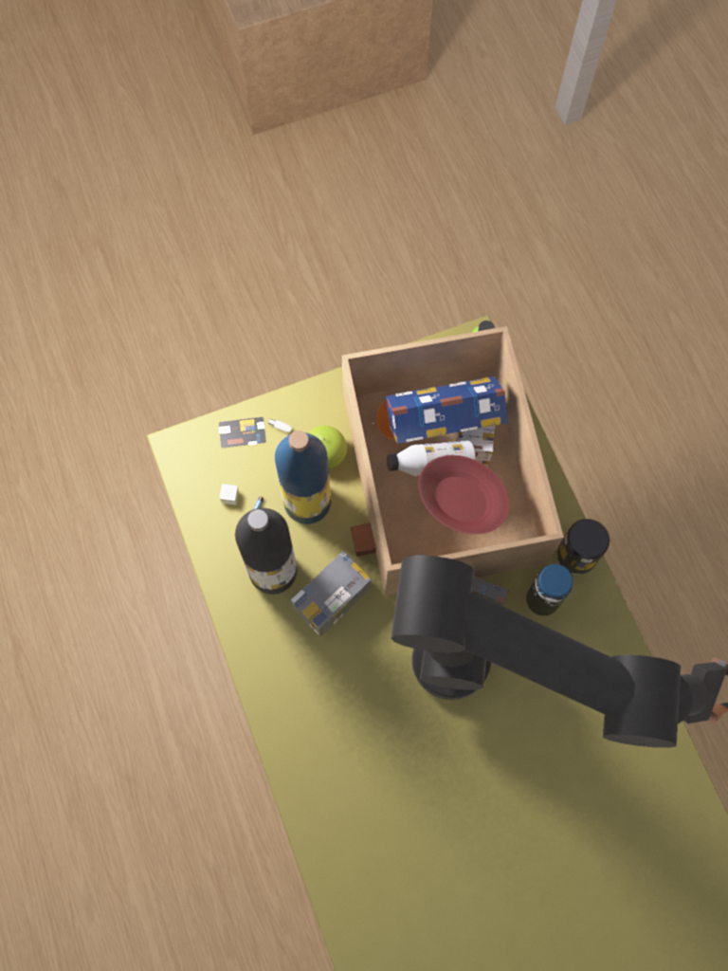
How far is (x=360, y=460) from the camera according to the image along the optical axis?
193.4 centimetres

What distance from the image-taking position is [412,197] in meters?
3.20

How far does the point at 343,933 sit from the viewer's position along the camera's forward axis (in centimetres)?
176.3

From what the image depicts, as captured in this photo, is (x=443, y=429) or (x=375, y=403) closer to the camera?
(x=443, y=429)

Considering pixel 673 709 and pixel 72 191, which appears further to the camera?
pixel 72 191

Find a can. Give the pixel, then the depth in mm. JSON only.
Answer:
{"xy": [583, 546], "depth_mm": 1866}

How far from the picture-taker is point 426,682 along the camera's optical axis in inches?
71.51

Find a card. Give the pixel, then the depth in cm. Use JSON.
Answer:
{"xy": [242, 432], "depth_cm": 205.0}

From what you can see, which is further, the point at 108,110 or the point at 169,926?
the point at 108,110

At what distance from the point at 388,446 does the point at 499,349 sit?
273mm

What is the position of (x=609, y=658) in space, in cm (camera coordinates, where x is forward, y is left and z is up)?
(154.8, -35.1, -24.7)

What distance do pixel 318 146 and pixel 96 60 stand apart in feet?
2.49

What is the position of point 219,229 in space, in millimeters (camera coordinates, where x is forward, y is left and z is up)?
(3160, 421, 747)

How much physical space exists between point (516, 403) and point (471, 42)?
190.3 centimetres

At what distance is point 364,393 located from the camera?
207.3 centimetres

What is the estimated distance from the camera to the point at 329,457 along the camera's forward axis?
196.8 centimetres

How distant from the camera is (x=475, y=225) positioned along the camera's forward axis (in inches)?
124.71

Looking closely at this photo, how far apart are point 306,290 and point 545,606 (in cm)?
152.3

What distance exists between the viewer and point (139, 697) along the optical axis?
106.82 inches
